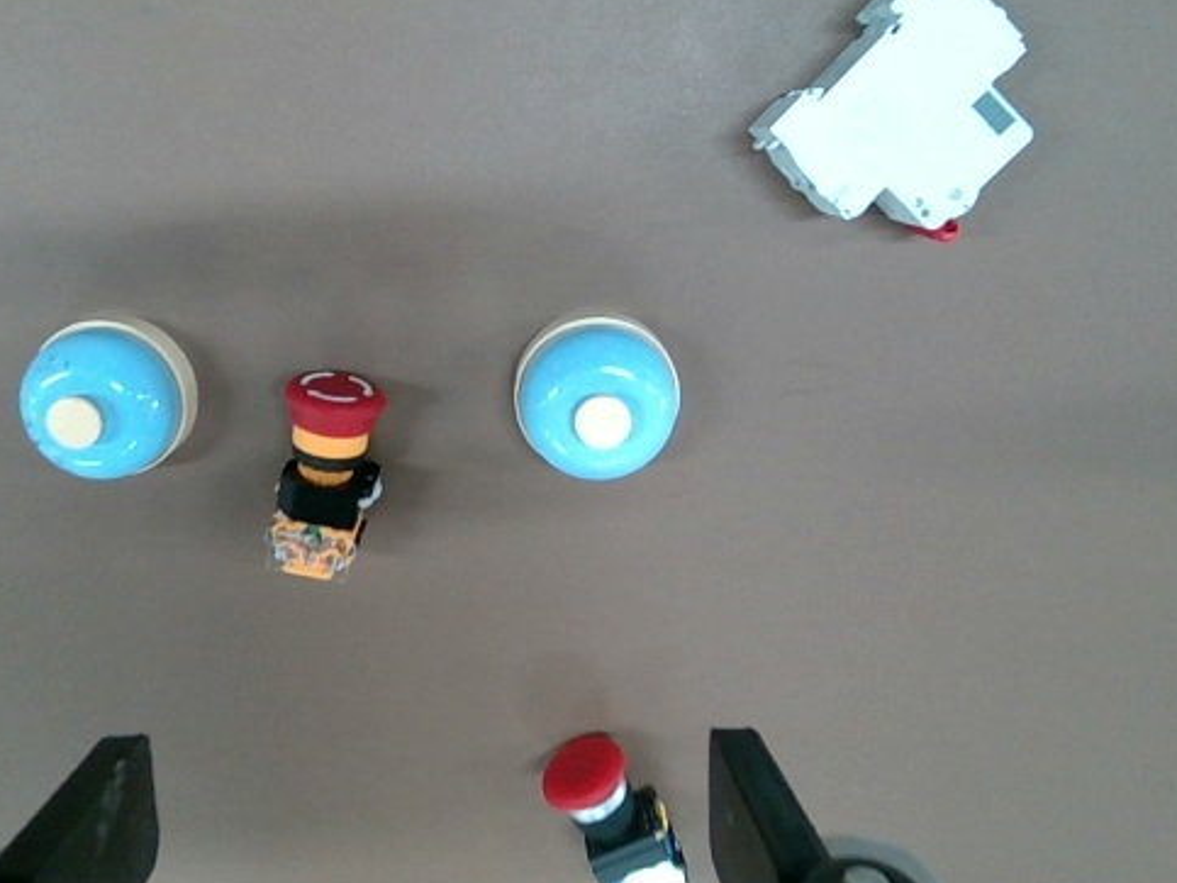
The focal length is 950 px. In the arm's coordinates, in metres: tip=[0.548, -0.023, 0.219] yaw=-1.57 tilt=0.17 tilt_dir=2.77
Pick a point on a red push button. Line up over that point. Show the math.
Red push button: pixel (607, 815)
Going straight down, the gripper lands at: (493, 404)
Offset right in the image ≈ 0.048 m
Offset up in the image ≈ -0.171 m
Image right, in the arm's axes = (cos(yaw), sin(yaw)) = (cos(-1.57), sin(-1.57)) = (0.001, -1.000)
Image up, in the arm's axes = (-sin(yaw), cos(yaw)) = (1.000, 0.001)
Move = offset right * image right + offset up * image up = 0.048 * (0.001, -1.000) + (-0.171) * (1.000, 0.001) = (-0.171, -0.048) m
New position = tip + move = (0.548, -0.023) + (-0.171, -0.048) = (0.377, -0.071) m
Distance to move = sqrt((-0.171)^2 + (-0.048)^2) = 0.178 m
Already lined up (within 0.02 m)? 0.178 >= 0.02, so no
